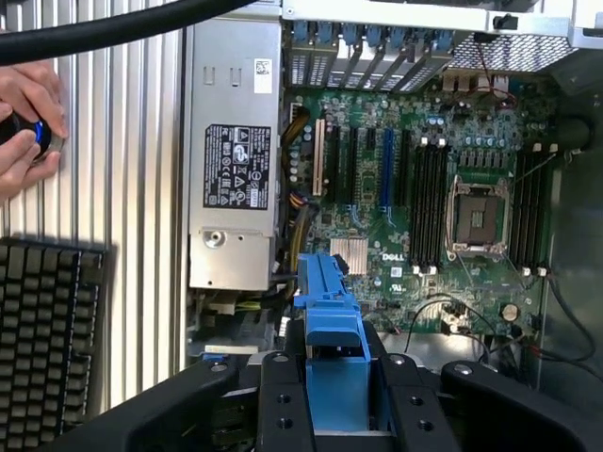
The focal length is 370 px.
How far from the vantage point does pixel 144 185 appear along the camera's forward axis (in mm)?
455

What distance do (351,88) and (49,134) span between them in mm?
357

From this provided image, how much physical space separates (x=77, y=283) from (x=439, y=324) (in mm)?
442

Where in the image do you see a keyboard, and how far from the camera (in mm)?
(41, 330), 426 mm

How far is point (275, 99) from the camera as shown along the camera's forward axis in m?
0.29

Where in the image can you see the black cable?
(123, 25)

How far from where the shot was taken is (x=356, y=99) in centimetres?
43.6

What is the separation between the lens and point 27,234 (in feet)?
1.49

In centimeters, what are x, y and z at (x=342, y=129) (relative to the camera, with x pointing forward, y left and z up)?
(43.6, -4.9, 11.9)

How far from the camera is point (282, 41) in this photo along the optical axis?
0.29 m

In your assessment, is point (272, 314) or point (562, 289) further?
point (562, 289)

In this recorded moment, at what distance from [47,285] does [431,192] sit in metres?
0.46

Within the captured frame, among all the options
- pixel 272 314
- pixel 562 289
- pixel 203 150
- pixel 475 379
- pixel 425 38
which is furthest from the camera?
pixel 562 289

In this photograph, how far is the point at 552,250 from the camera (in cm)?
44.8

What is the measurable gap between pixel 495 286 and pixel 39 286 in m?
0.55

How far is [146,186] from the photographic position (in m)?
0.46

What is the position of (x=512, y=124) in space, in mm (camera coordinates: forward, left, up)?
(444, -255, 127)

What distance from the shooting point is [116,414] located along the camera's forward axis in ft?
0.27

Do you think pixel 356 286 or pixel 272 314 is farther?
pixel 356 286
